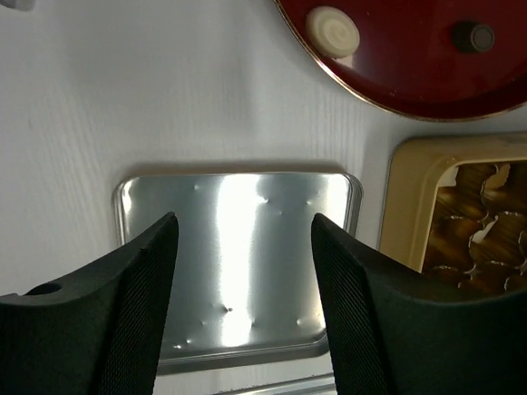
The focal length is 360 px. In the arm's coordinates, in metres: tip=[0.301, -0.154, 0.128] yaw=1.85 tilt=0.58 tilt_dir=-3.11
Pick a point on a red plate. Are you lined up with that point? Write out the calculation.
Red plate: at (405, 4)
Where the gripper would land: (219, 154)
Gap right in the image: about 0.127 m
Gap up in the image: about 0.102 m
Image right, in the arm's axes = (cos(yaw), sin(yaw)) = (cos(1.85), sin(1.85)) = (-0.276, 0.961)
Image up, in the arm's axes = (-sin(yaw), cos(yaw)) = (-0.961, -0.276)
Move = gap right * image right + gap up * image up = 0.127 * (-0.276, 0.961) + 0.102 * (-0.961, -0.276) = (-0.133, 0.094) m
New position = tip + move = (0.301, -0.154) + (-0.133, 0.094) = (0.168, -0.060) m
Length of the move = sqrt((-0.133)^2 + 0.094^2) = 0.163 m
Lined up (within 0.02 m)? 0.163 >= 0.02, so no
